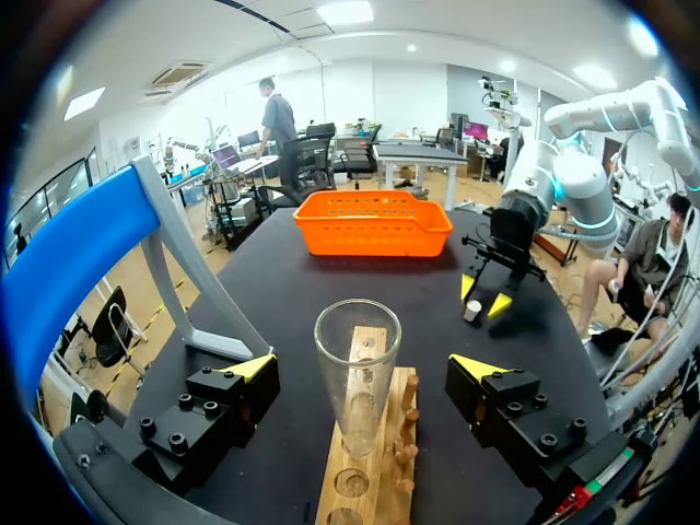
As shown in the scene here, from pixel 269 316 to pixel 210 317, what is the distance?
4.52 inches

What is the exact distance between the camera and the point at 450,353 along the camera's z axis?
0.270 meters

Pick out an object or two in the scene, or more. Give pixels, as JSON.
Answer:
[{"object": "wooden rack", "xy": [365, 481]}, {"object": "test tube", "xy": [357, 409]}]

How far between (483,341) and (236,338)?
0.353 m

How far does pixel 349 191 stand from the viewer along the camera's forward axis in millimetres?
503

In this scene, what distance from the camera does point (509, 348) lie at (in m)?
0.263

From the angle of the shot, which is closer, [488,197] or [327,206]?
[327,206]

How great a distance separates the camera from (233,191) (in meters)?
2.390

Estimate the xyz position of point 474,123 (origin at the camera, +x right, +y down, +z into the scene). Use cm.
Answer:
(247.1, -330.9, 386.3)

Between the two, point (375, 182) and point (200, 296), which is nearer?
point (200, 296)

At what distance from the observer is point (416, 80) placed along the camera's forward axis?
3.531 metres

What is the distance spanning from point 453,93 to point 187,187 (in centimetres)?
597.2

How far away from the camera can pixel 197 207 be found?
345.8 cm

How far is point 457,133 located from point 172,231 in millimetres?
5168

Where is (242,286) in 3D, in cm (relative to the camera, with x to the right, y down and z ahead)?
(-22.1, 2.3, 39.1)

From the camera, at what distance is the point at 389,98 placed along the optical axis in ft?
12.626

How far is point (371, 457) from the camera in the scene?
0.116 m

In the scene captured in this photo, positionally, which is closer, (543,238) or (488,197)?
(543,238)
